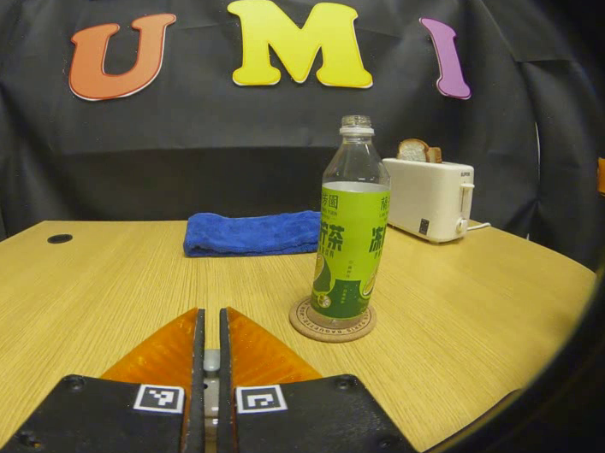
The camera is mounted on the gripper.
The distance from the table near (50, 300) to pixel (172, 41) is 27 inches.
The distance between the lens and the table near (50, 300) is 8 inches.
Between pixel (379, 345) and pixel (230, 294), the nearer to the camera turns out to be pixel (379, 345).
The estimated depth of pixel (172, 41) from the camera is 19 inches.
